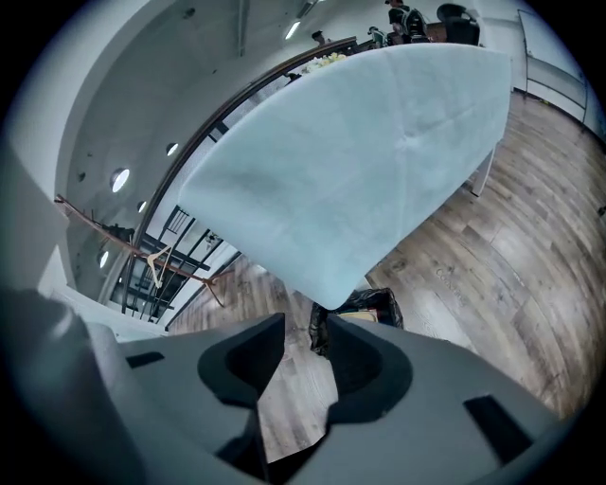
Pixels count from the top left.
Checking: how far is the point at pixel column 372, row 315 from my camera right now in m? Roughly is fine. 0.45 metres
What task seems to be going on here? It isn't clear, as the gripper is open and holding nothing while it faces the covered table and the floor beside it.
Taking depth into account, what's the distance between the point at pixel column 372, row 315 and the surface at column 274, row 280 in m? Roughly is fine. 0.75 metres
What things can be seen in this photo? A table with a pale cover, a bin with a black liner, a branch with a hanger on it, a dark railing, a wooden floor and the gripper's jaws.
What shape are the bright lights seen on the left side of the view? Round or oval
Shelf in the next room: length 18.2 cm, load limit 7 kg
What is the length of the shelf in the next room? 18.2 cm
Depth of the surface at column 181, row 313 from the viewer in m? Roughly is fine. 1.71 metres
